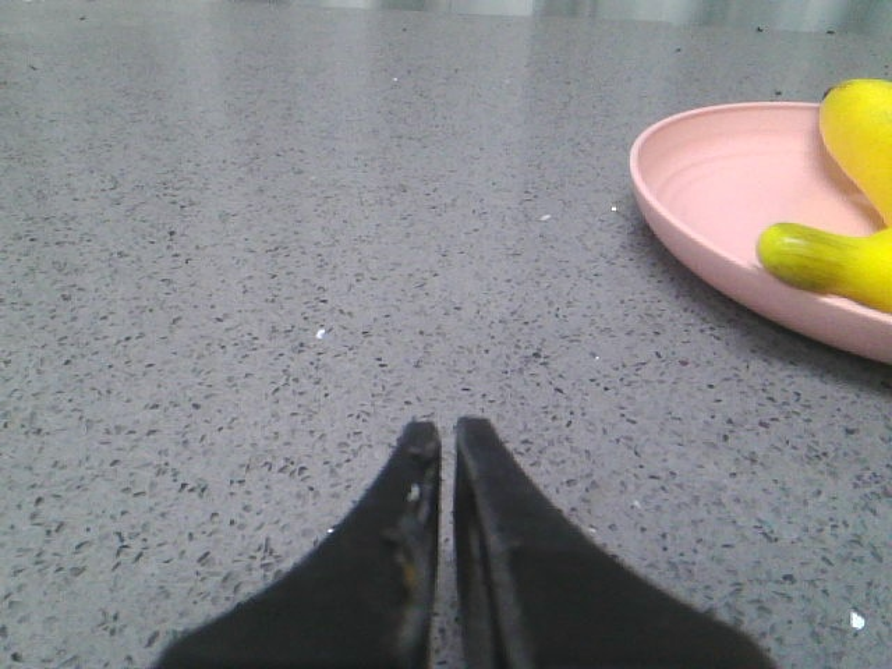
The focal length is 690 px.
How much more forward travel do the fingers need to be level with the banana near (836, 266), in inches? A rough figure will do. 3 inches
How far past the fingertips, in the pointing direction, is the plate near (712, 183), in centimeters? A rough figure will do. 21 centimeters
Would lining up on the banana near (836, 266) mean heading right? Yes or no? Yes
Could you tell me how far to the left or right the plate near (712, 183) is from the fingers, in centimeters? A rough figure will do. 12 centimeters right
